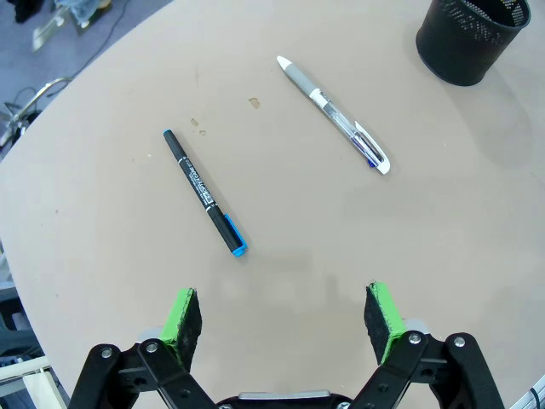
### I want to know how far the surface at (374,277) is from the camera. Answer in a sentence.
Relative to the camera, the surface at (374,277) sits at a depth of 23.4 cm.

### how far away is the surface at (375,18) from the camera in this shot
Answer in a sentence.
Relative to the camera, the surface at (375,18) sits at a depth of 26.2 cm.

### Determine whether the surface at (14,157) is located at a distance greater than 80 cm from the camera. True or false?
false

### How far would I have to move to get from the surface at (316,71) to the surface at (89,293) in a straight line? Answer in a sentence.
A straight line from the surface at (316,71) to the surface at (89,293) would be 31.3 cm long.

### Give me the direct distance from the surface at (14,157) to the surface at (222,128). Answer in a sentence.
The 3D distance between the surface at (14,157) and the surface at (222,128) comes to 31.4 cm.

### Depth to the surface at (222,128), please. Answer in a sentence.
From the look of it, the surface at (222,128) is 27.0 cm from the camera.

